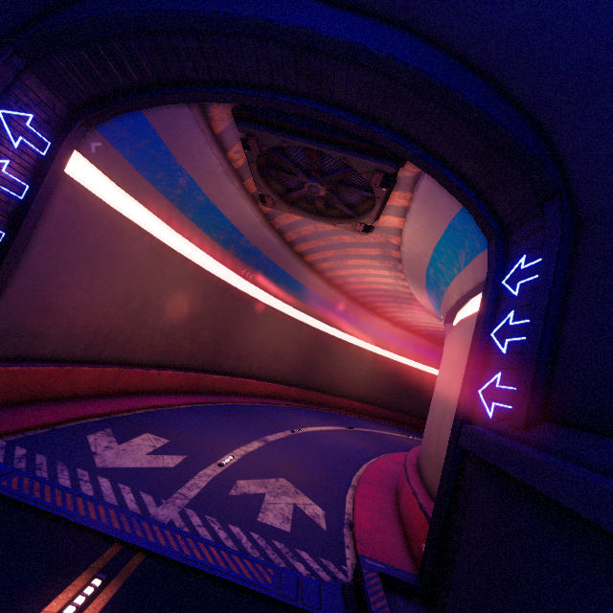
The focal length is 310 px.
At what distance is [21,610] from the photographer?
4188 mm

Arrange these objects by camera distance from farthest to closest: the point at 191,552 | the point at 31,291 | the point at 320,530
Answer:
the point at 31,291
the point at 320,530
the point at 191,552

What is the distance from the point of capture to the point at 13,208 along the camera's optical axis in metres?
8.36

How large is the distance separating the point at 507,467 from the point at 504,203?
6.25 m

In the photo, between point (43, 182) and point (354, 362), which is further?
point (354, 362)

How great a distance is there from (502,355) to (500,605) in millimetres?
4399

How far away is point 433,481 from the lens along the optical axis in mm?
10203

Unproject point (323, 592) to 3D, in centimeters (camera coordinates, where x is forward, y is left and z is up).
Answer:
(620, -34, -579)

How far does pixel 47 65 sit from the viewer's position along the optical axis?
306 inches

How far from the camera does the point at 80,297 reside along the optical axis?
1195 cm

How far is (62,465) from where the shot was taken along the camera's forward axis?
7758 millimetres

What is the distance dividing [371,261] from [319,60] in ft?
46.5

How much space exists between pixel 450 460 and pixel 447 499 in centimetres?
84

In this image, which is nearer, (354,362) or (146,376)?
(146,376)

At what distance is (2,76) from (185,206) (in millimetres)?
8015

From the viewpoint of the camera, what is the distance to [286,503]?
9.55 metres

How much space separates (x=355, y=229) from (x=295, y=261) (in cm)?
907

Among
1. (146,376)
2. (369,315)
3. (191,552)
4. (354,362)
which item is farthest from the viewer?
(354,362)

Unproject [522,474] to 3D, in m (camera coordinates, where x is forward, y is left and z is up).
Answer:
(4.50, -3.17, -2.47)

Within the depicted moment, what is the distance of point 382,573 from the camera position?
22.5 ft

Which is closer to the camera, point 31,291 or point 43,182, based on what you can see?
point 43,182

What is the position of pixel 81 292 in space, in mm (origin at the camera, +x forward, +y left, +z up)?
(11938, 8748, 541)

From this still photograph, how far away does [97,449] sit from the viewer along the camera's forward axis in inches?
358
